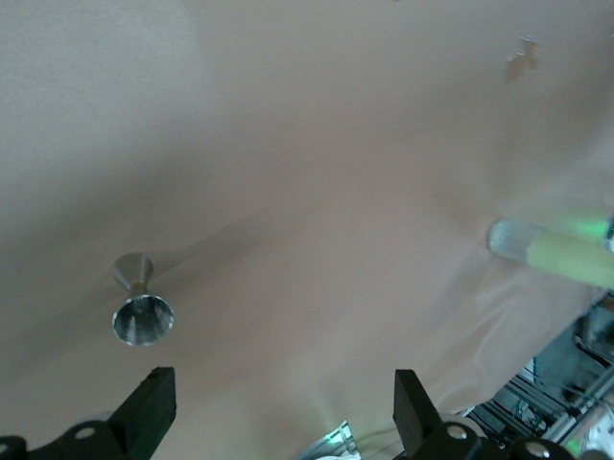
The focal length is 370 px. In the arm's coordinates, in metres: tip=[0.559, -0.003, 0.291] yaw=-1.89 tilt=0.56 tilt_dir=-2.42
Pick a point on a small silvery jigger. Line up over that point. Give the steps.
Small silvery jigger: pixel (140, 303)
Going straight down, the gripper lands at: (172, 208)
Error right in the image ≈ -0.051 m
Error up in the image ≈ -0.063 m
Image right, in the arm's axes = (cos(yaw), sin(yaw)) = (cos(-1.89), sin(-1.89)) = (-0.314, -0.949)
Image up, in the arm's axes = (-sin(yaw), cos(yaw)) = (0.949, -0.314)
Move = error right · image right + error up · image up = -0.051 · (-0.314, -0.949) + (-0.063) · (0.949, -0.314) = (-0.044, 0.068) m
Goal = tip + move = (0.559, -0.003) + (-0.044, 0.068) = (0.515, 0.065) m
Length of the move = √((-0.044)² + 0.068²) = 0.081 m
Lined up already (within 0.02 m)? 0.081 ≥ 0.02, so no
